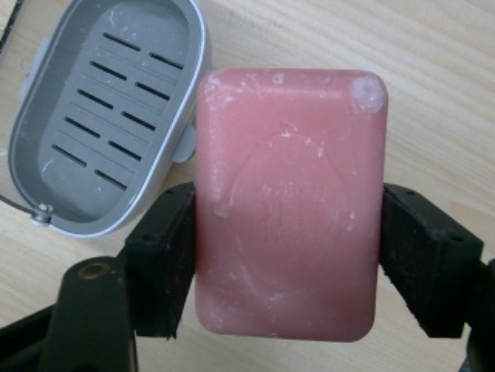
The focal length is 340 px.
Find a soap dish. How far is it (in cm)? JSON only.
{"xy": [79, 134], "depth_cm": 17.8}
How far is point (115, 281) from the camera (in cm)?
6.3
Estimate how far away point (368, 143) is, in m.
0.082
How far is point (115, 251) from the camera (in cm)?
21.2
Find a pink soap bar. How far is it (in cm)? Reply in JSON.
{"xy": [291, 123], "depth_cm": 8.2}
